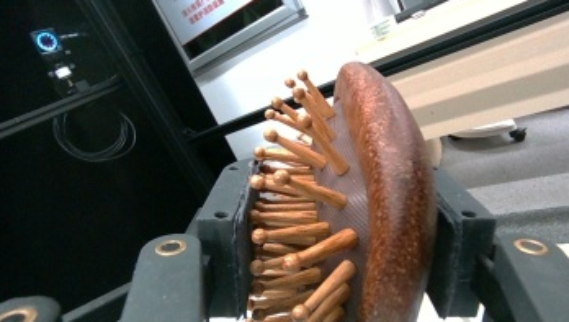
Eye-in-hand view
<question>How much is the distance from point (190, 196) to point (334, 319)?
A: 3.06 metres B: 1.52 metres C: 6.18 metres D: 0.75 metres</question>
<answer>B</answer>
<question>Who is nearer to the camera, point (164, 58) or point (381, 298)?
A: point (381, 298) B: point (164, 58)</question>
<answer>A</answer>
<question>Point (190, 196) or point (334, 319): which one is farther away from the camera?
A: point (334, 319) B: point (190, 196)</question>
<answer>B</answer>
